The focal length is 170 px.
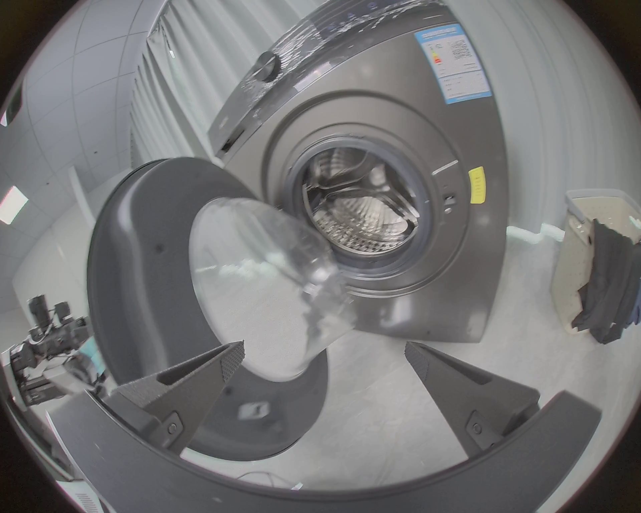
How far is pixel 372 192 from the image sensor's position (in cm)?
57.3

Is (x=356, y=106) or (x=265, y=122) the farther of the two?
(x=265, y=122)

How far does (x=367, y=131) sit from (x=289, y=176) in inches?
6.80

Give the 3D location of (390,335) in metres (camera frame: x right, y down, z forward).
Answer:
(0.234, 0.269, 0.532)

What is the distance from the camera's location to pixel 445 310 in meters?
0.346

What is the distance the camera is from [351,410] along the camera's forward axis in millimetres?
409

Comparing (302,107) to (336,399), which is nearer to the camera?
(302,107)

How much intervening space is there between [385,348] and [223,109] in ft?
2.750

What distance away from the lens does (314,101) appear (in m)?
0.224

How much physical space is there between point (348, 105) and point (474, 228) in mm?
277

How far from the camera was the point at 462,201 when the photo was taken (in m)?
0.212

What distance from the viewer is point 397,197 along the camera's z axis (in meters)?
0.533

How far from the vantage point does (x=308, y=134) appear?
0.272 meters

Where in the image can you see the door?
(201, 294)

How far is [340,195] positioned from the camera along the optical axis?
646 mm

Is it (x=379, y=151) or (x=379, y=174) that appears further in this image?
(x=379, y=174)

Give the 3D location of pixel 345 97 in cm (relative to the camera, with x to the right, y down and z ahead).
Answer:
(3.6, -23.8, 20.2)

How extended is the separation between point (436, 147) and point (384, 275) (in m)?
0.267
